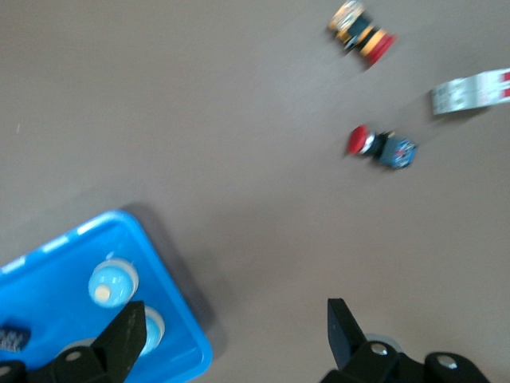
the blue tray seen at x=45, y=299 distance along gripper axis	28 centimetres
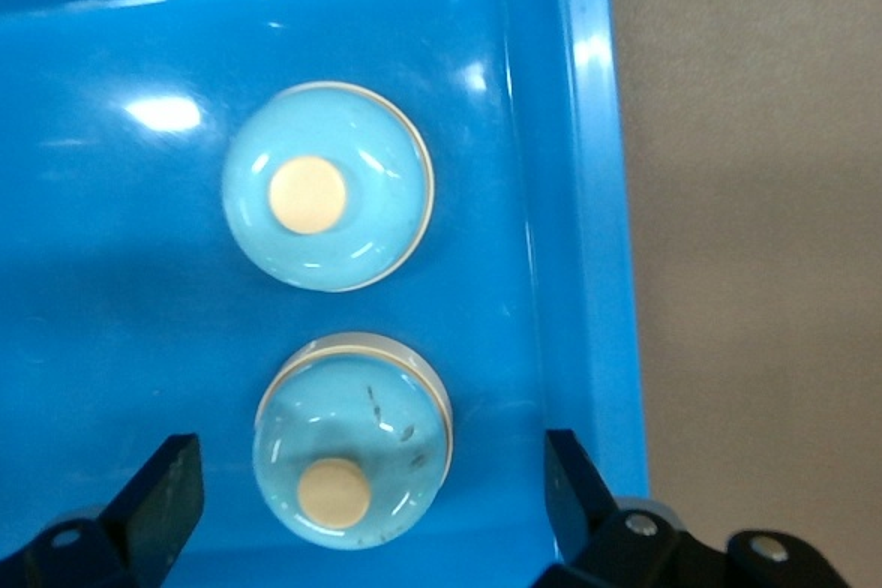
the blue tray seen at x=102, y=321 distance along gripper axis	4 centimetres
